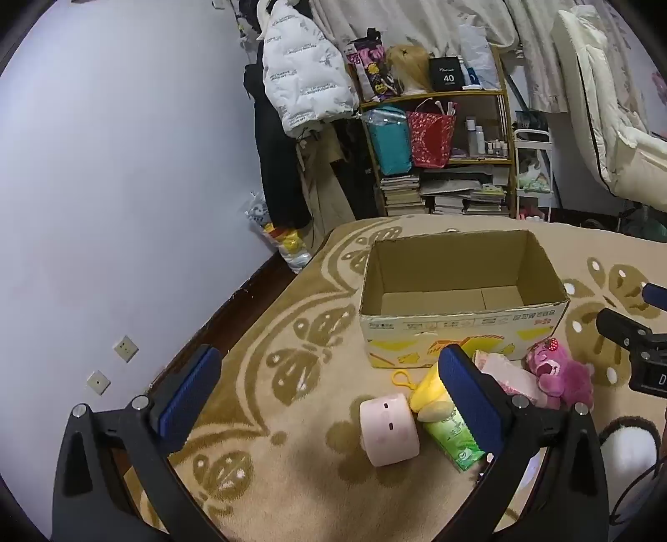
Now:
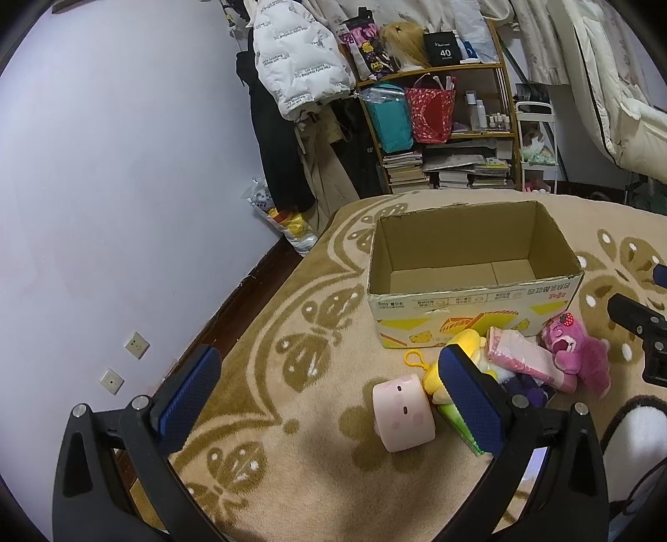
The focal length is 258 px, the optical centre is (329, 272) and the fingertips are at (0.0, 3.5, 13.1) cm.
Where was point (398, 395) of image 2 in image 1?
[385, 412]
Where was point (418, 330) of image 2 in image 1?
[406, 351]
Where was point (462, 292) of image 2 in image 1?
[450, 316]
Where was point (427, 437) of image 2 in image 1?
[411, 453]
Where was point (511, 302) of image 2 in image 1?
[497, 327]
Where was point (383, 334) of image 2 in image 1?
[372, 354]
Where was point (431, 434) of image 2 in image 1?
[415, 450]
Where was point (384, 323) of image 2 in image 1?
[374, 343]
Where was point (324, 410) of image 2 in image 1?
[311, 424]
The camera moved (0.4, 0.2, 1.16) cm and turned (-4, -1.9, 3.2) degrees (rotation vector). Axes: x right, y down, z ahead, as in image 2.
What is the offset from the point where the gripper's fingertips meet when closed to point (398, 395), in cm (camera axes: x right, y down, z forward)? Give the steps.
Same point in image 1: (385, 412)
Lens distortion: too large to triangulate
Depth ≈ 22.2 cm
Right of the camera ≈ 6.7 cm
Down from the camera ≈ 11.9 cm
From the fingertips = (right, down, depth) - fingertips = (6.7, 11.9, 22.2) - (0.0, 3.5, 13.1) = (6.7, 8.4, 9.1) cm
Would closing now pinch that exact spot? no
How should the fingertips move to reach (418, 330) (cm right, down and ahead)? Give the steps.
Same point in image 1: (406, 351)
Lens distortion: small
Without the rotation = (406, 351) rotated by (4, 1.9, -3.2) degrees = (418, 328)
Shift in y = 328 - 330 = -2 px, too small to triangulate
Depth ≈ 28.0 cm
Right of the camera ≈ 10.3 cm
Down from the camera ≈ 6.8 cm
From the fingertips = (right, down, depth) - fingertips = (10.3, 6.8, 28.0) - (0.0, 3.5, 13.1) = (10.3, 3.3, 14.9) cm
Would closing now pinch that exact spot? no
